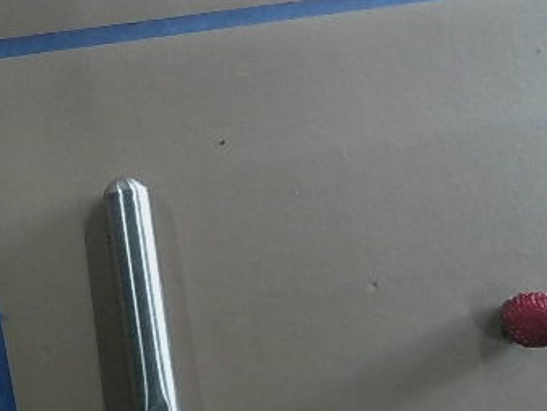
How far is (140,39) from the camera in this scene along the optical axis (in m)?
0.404

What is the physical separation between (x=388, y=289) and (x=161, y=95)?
164 millimetres

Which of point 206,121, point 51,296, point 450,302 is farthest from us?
point 450,302

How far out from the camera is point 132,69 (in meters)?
0.401

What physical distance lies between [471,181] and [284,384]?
0.158m

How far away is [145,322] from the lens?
14.78 inches

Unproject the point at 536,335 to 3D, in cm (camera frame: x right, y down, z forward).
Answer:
(14.0, 7.0, 42.2)

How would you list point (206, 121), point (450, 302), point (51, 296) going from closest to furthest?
point (51, 296), point (206, 121), point (450, 302)

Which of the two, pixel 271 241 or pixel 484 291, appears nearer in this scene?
pixel 271 241

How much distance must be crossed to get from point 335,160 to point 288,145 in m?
0.028

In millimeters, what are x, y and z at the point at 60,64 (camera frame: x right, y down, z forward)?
(-112, -75, 391)

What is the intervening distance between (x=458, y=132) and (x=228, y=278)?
0.521 ft

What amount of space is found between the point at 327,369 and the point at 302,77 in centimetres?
16.1

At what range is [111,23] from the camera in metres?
0.400

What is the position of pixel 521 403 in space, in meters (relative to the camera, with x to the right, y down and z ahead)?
(0.139, 0.112, 0.441)

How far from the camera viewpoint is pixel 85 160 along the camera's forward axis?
1.276 ft

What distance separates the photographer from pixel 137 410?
373 mm

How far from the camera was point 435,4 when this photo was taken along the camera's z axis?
45.4 cm

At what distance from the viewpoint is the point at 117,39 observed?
40.1 cm

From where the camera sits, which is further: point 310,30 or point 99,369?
point 310,30

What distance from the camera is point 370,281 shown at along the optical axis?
16.73 inches

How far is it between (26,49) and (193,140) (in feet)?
0.327
